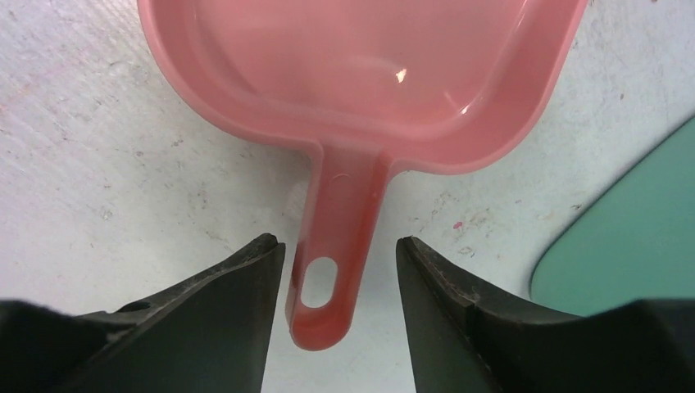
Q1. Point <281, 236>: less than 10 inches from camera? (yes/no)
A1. Yes

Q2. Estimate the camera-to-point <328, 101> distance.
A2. 5.6 inches

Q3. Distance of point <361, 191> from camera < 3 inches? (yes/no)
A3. No

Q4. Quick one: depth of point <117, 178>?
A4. 5.5 inches

